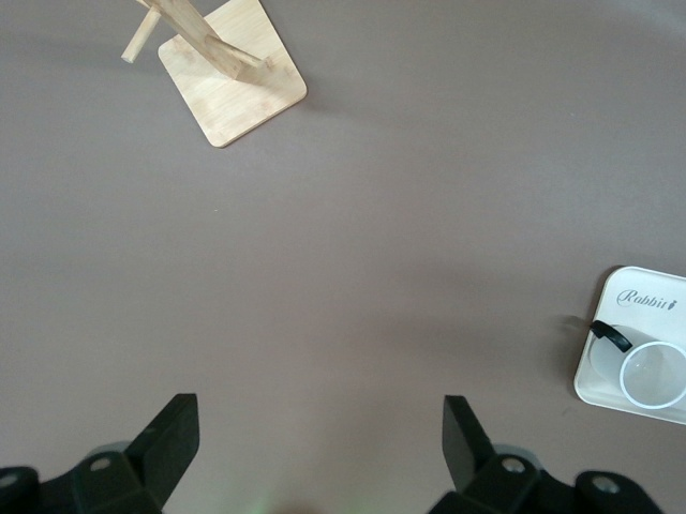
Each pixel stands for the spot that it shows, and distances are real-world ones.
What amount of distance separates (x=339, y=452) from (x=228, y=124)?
0.54 m

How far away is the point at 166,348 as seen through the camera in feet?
2.15

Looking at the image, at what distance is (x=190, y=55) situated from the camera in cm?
58.6

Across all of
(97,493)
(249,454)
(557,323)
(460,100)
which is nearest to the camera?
(97,493)

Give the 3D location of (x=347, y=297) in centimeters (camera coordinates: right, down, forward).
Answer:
(0.2, 5.4, 63.5)

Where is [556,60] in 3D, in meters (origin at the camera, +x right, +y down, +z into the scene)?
(0.296, -0.283, 0.579)

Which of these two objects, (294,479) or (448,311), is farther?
(294,479)

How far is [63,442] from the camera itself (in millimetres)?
681

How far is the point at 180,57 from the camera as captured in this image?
587 mm

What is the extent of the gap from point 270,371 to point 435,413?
0.27 meters

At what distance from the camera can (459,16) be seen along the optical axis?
1.884ft

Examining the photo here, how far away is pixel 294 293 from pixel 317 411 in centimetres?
19.5

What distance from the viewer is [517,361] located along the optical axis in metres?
0.64

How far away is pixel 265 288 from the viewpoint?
0.64 m

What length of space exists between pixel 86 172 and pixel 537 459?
2.736 feet

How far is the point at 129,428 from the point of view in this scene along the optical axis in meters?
0.68

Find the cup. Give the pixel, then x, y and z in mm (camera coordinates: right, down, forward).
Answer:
(652, 376), at (435, 163, 585)

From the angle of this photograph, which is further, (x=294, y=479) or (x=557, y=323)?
(x=294, y=479)
